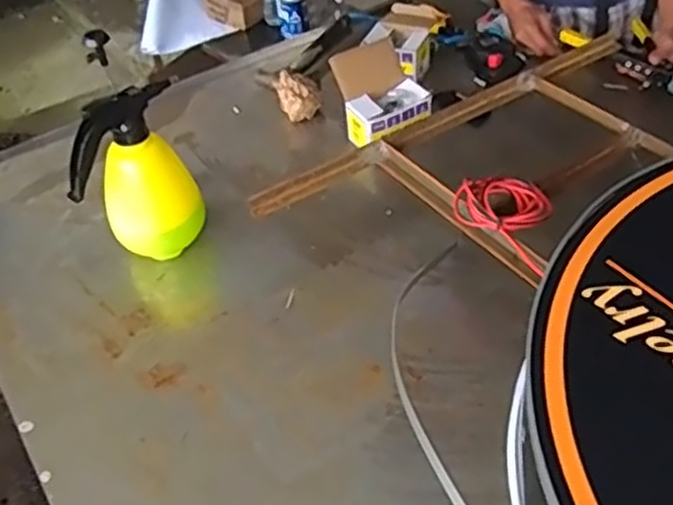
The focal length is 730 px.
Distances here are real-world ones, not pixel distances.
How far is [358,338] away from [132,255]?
39.8cm

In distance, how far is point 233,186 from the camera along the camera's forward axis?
51.44 inches

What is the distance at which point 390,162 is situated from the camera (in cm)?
115.7

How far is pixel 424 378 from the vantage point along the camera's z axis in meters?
0.939

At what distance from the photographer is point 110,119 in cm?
99.7

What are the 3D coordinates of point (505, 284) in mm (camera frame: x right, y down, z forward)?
(239, 44, 1028)

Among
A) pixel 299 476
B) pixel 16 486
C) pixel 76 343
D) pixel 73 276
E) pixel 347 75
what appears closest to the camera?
pixel 299 476

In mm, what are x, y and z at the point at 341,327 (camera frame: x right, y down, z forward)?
(7, 104, 1029)

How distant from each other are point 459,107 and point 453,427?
60.0 centimetres

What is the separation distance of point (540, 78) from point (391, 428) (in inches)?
28.34

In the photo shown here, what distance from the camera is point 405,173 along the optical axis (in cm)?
114.0

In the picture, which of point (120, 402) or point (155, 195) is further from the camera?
point (155, 195)

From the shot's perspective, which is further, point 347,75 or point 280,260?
point 347,75

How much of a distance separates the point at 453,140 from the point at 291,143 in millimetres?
302

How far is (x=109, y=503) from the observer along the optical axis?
33.62 inches

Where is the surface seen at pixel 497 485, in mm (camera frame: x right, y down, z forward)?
(179, 258, 808)

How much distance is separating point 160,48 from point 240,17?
9.61 inches

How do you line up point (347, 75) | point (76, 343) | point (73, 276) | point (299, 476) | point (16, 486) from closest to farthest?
point (299, 476)
point (76, 343)
point (73, 276)
point (347, 75)
point (16, 486)

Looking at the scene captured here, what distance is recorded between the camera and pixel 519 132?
4.238 ft

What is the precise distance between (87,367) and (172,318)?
0.138 m

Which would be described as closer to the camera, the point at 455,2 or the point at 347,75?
the point at 347,75

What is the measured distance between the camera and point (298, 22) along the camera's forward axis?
6.178 feet

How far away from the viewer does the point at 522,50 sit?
1.501 metres
